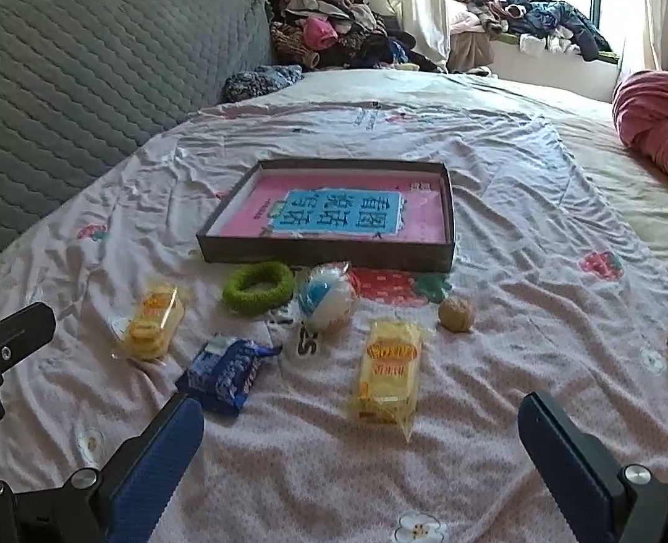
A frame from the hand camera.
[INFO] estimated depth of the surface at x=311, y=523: 0.194 m
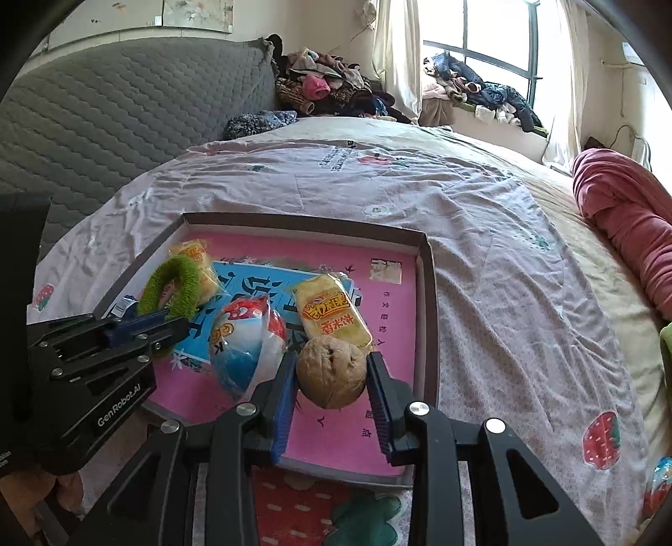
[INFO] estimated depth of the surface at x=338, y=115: 1.306 m
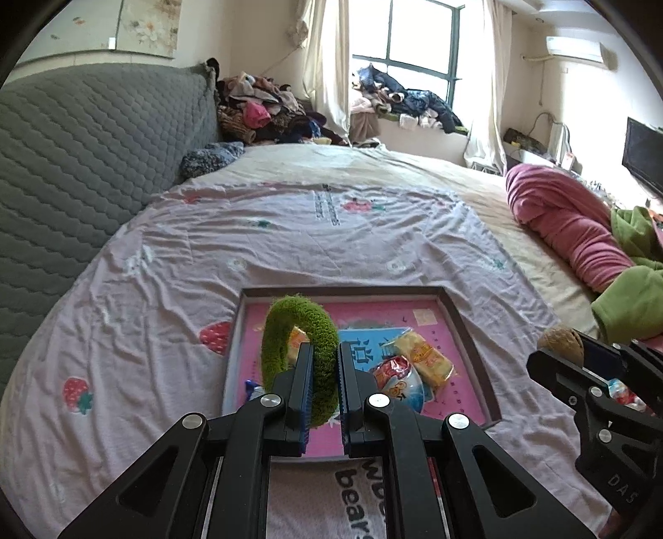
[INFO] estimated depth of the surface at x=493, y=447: 0.050 m
